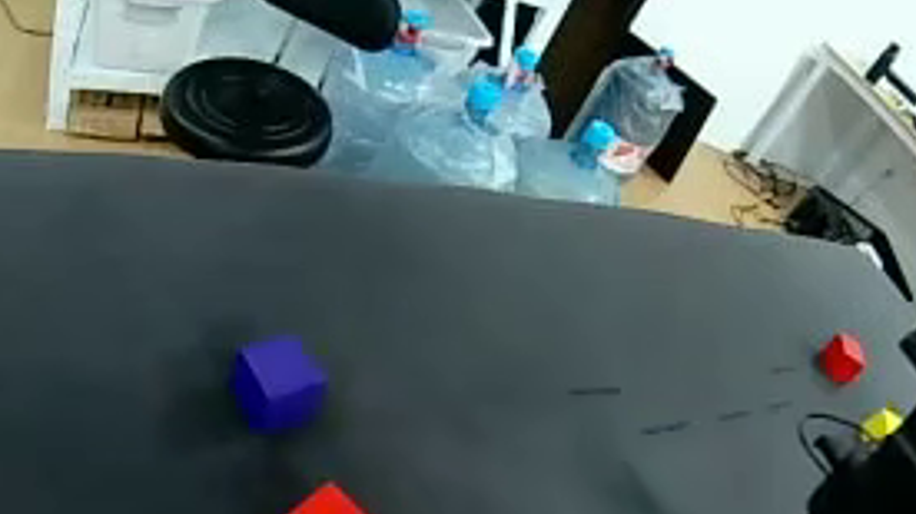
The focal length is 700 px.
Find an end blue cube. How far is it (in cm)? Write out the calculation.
Location: (280, 386)
Edge pixels: (268, 343), (290, 430)
Apparent size = √((290 - 268)² + (430 - 343)²) = 90 px
Actual size ≈ 4.1 cm
Depth = focal length · actual size / apparent size = 700 · 4.1 / 90 = 31.9 cm
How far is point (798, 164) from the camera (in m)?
2.987
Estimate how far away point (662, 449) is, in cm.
41.7
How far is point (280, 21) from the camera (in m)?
1.557
